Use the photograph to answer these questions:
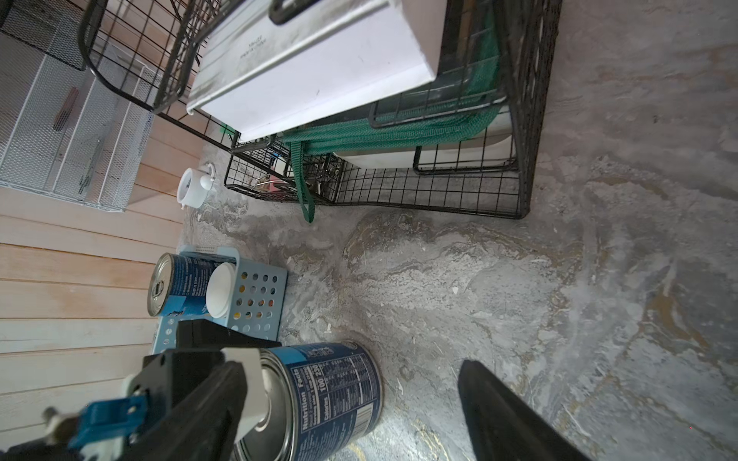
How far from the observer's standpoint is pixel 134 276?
67.8 centimetres

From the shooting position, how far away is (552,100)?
0.215 meters

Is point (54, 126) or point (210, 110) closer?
point (210, 110)

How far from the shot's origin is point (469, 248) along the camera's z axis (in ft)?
0.757

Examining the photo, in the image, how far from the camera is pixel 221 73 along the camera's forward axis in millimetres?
161

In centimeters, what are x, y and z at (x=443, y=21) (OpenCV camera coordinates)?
(4.3, -9.2, 12.3)

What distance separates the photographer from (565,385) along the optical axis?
0.173 meters

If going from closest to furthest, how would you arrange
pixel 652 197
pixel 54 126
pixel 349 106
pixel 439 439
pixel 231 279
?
pixel 349 106 → pixel 652 197 → pixel 439 439 → pixel 231 279 → pixel 54 126

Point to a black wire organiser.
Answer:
(419, 191)

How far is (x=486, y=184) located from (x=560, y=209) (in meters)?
0.058

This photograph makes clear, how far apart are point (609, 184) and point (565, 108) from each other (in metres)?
0.068

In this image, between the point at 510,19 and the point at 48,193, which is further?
the point at 48,193

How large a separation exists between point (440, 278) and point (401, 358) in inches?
3.19

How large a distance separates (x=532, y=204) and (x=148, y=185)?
2.817 ft

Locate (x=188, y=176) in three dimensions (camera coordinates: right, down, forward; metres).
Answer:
(-0.431, -0.123, 0.672)

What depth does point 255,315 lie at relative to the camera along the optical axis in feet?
1.097

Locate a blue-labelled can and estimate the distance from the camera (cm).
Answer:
(336,394), 20.5 cm

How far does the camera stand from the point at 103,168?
0.613 meters

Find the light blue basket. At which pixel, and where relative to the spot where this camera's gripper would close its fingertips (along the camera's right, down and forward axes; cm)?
(261,297), offset (-12.3, 3.7, 24.8)

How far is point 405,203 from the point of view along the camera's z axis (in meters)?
0.283
